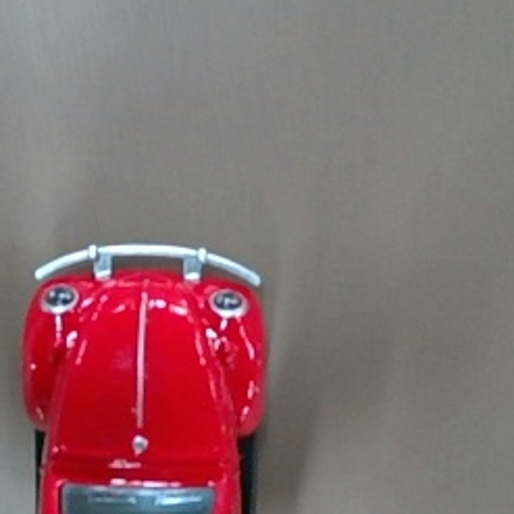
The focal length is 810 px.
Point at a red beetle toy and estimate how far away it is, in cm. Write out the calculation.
Location: (144, 363)
Edges: (38, 507), (248, 507)
Size in pixels = 248 − 38 = 210 px
Physical size ≈ 3.8 cm
Depth = focal length × physical size / size in pixels = 810 × 3.8 / 210 = 14.7 cm
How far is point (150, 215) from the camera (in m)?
0.161
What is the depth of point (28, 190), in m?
0.160
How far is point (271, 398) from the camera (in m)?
0.168
